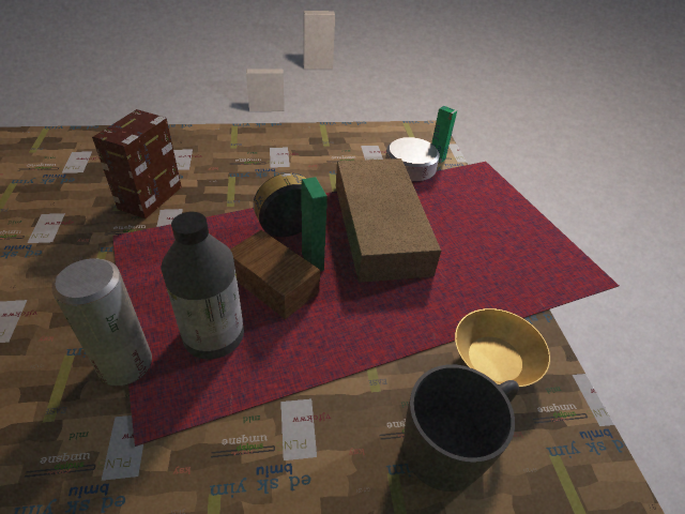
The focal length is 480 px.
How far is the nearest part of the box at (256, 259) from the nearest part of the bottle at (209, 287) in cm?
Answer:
3.5 cm
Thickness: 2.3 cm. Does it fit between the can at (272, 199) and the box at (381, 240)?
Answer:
yep
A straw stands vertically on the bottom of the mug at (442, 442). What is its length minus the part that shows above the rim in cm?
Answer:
7.5 cm
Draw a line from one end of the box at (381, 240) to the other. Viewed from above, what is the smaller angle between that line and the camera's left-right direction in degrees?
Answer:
81 degrees
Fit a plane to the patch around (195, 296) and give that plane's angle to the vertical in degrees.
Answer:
0 degrees
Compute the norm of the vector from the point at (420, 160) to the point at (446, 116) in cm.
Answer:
8.3 cm
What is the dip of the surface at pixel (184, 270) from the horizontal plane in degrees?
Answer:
58 degrees
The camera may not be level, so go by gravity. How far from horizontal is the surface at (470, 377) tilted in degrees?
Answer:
88 degrees
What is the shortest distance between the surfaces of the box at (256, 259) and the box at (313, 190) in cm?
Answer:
1.6 cm
